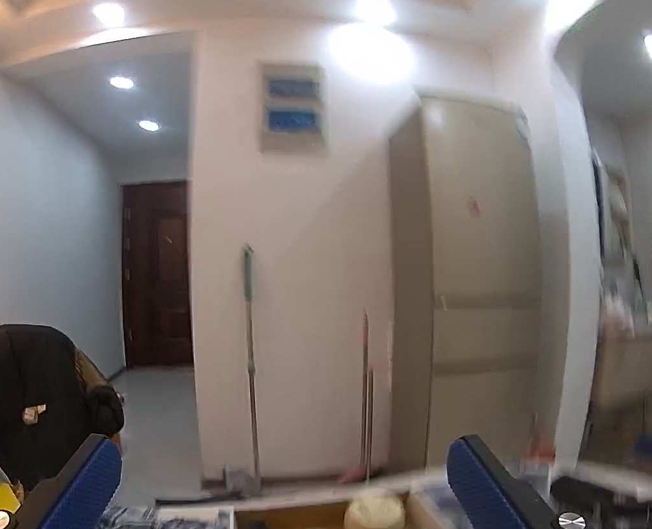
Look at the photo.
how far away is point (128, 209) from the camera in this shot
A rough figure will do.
415 centimetres
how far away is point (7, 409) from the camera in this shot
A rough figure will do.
101 centimetres
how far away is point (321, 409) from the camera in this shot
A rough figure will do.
178 centimetres
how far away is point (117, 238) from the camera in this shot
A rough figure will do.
403 centimetres
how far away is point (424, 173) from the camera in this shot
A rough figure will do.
146 centimetres
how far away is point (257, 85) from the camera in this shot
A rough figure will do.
182 centimetres
